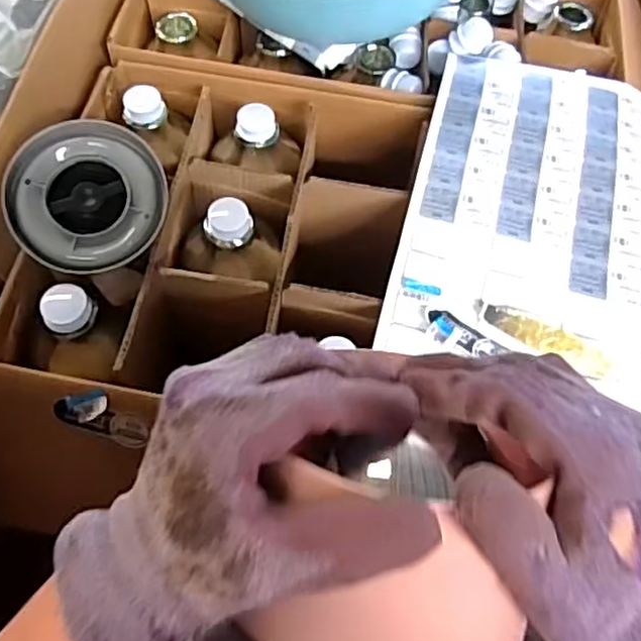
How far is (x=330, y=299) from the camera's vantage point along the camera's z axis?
0.600m

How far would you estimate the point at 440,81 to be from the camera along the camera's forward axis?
2.269ft

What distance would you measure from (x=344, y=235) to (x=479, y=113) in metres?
0.189

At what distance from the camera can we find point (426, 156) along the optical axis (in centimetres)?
64.9

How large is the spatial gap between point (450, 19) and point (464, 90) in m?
0.140

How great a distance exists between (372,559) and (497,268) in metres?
0.437

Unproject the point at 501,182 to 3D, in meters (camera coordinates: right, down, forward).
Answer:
(0.177, -0.138, 0.643)

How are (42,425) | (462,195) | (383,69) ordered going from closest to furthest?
1. (42,425)
2. (462,195)
3. (383,69)

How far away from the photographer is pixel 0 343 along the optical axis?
586mm

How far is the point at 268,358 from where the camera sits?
10.38 inches

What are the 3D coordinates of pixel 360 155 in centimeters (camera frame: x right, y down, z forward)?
(4.6, -19.1, 74.8)

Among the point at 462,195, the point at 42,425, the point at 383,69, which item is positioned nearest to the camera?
the point at 42,425

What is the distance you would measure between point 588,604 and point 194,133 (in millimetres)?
573

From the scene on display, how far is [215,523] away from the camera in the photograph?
0.233m

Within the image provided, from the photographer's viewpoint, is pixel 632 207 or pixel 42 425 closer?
pixel 42 425

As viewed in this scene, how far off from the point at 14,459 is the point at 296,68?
19.41 inches

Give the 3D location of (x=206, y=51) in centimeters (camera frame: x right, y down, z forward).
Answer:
(-13.5, -31.7, 74.5)

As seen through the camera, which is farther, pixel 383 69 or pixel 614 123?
pixel 383 69

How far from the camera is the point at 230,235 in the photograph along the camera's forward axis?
0.628m

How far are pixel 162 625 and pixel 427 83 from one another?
2.019 ft

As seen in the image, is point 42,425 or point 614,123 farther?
point 614,123

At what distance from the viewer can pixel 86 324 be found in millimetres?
580

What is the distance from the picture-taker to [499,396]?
0.857 ft
